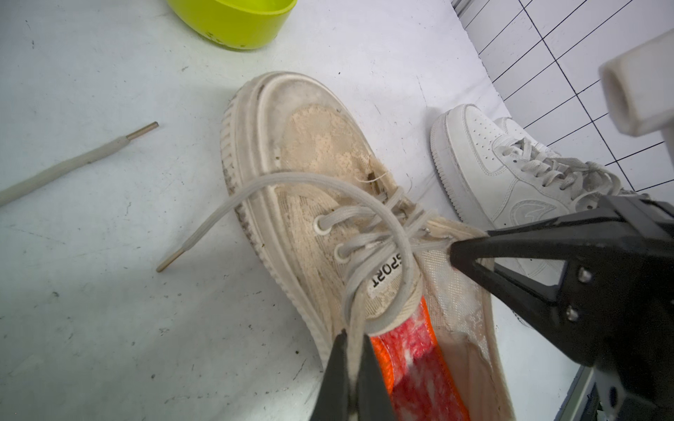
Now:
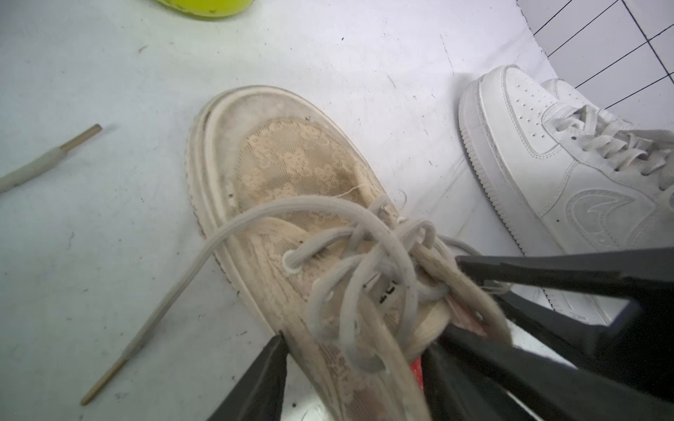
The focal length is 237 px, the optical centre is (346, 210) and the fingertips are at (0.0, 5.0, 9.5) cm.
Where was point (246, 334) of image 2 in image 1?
[260, 293]
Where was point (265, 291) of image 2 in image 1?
[293, 244]
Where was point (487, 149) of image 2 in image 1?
[452, 167]
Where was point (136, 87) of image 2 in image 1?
[179, 97]
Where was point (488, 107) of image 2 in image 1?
[452, 135]
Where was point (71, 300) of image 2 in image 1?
[127, 253]
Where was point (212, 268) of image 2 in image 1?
[235, 239]
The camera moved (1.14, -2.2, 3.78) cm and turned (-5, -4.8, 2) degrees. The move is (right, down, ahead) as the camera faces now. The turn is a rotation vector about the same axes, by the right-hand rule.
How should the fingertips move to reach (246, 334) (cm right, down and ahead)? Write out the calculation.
Same point in image 1: (260, 293)
Lens distortion: small
With the camera's turn undone = (260, 293) rotated by (5, 4.8, -2) degrees = (286, 271)
Shift in y = 271 - 334 = -63 px
Pixels from centre = 271 - 210 = 61 px
Depth = (focal length × move down - pixels from centre × move ahead) / shift = (237 × (-2.2) - 61 × 3.78) / (-63) = (-521.4 - 230.58) / (-63) = -751.98 / (-63) = 11.9 cm
Right of the camera ≈ -5.0 cm
Down from the camera ≈ 5.8 cm
From the fingertips = (right, down, depth) - fingertips = (-5.0, 5.8, 11.9) - (0.0, 5.0, 9.5) = (-5.0, 0.8, 2.4) cm
Would the fingertips close on that exact spot? no
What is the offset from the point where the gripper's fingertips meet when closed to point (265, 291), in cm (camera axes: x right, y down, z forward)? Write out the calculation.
Same point in image 1: (293, 244)
Lens distortion: small
With the camera's turn undone = (293, 244) rotated by (5, 4.8, -2) degrees = (315, 224)
Shift in y = 224 - 291 = -67 px
Pixels from centre = 224 - 210 = 14 px
Depth = (focal length × move down - pixels from centre × move ahead) / shift = (237 × (-2.2) - 14 × 3.78) / (-67) = (-521.4 - 52.92) / (-67) = -574.32 / (-67) = 8.6 cm
Right of the camera ≈ -2.9 cm
Down from the camera ≈ 2.7 cm
From the fingertips = (right, down, depth) - fingertips = (-2.9, 2.7, 8.6) - (0.0, 5.0, 9.5) = (-2.9, -2.3, -0.9) cm
Would the fingertips close on that exact spot? no
